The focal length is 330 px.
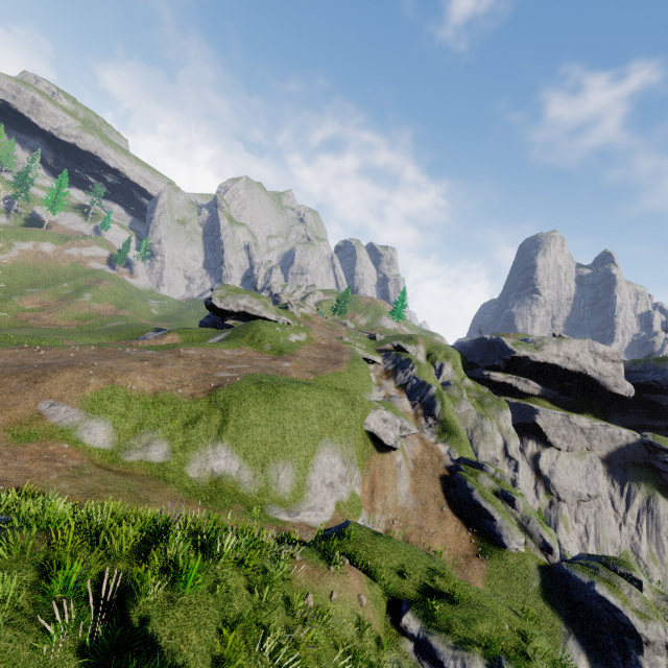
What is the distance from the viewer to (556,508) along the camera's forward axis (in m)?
47.5

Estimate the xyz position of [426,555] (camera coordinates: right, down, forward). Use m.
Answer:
(3.90, 9.36, 14.09)

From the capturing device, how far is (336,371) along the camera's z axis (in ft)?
111

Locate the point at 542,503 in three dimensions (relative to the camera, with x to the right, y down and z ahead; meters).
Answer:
(29.91, 24.36, 47.97)

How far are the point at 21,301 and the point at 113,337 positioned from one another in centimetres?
2321

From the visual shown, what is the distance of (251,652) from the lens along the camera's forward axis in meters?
7.02

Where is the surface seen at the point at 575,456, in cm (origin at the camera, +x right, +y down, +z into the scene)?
(3701, 1878, 5116)

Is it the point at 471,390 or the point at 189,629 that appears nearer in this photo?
the point at 189,629

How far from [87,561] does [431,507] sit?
23963 mm

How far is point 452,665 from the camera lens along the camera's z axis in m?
10.0

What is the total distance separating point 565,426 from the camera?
51750mm

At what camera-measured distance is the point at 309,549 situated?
11641 millimetres

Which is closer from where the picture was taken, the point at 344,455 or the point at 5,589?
the point at 5,589

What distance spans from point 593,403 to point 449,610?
6142 centimetres

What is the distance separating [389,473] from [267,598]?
1854 centimetres

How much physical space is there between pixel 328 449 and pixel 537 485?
140 feet

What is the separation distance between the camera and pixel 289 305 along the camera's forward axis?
62.2 meters

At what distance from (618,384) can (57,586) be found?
2684 inches

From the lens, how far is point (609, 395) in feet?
176

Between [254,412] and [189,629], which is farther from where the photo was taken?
[254,412]

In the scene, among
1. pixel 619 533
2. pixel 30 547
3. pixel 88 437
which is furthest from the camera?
pixel 619 533

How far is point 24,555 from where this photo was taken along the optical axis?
6773mm

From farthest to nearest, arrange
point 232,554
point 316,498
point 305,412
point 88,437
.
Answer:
point 305,412
point 316,498
point 88,437
point 232,554
